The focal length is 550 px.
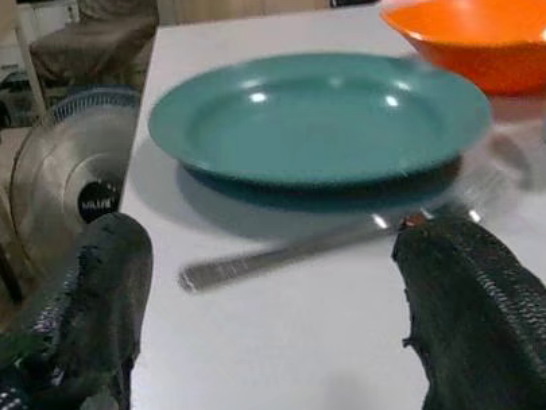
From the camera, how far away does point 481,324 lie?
72mm

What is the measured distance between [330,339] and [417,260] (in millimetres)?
158

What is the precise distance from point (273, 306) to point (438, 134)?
7.23 inches

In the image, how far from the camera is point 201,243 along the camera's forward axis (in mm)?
306

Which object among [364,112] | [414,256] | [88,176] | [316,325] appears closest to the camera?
[414,256]

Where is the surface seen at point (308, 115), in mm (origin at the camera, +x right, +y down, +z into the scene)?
(27, -69, 425)

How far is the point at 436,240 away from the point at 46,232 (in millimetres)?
1105

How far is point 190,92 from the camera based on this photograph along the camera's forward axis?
44.1 cm

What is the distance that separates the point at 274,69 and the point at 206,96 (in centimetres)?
6.8

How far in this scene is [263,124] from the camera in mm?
419

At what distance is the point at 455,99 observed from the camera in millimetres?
393

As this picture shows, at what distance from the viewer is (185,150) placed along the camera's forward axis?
0.37 m

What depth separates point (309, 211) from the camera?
327 millimetres

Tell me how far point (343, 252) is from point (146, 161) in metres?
0.18

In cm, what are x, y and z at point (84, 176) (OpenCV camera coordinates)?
(-37.1, -5.7, 105.4)

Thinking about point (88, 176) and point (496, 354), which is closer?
point (496, 354)

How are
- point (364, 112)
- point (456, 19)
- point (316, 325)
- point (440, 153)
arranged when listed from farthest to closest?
point (456, 19), point (364, 112), point (440, 153), point (316, 325)

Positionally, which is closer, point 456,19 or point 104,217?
point 104,217

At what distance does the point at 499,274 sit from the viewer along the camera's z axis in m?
0.07

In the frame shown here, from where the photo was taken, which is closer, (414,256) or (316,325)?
(414,256)

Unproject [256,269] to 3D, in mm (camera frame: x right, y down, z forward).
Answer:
(-9, 33, 284)

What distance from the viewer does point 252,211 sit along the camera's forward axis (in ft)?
1.08
